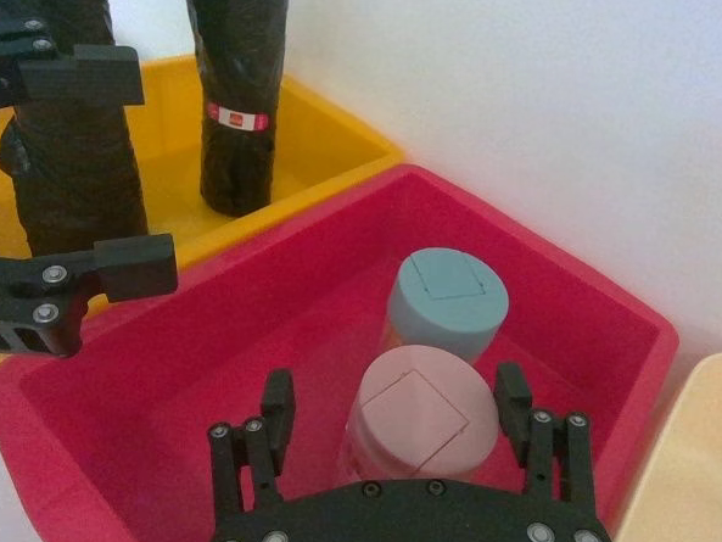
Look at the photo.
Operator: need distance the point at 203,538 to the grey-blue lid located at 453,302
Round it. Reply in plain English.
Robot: The point at 203,538 and the grey-blue lid located at 453,302 are 14 cm apart.
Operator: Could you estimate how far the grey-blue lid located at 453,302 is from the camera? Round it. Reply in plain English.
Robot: The distance between the camera and the grey-blue lid located at 453,302 comes out to 19 cm.
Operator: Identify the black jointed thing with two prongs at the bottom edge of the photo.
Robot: It's a robotic gripper, with a finger on either side of the pink-topped container.
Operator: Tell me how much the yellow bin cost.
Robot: The photo doesn't show what the yellow bin cost, so I can't tell.
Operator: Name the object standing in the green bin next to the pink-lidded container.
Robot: There's no green bin; the pink-lidded container is in a red bin, beside a container with a blue lid.
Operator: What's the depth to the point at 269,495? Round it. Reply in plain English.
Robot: The estimated depth of the point at 269,495 from the camera is 12 cm.
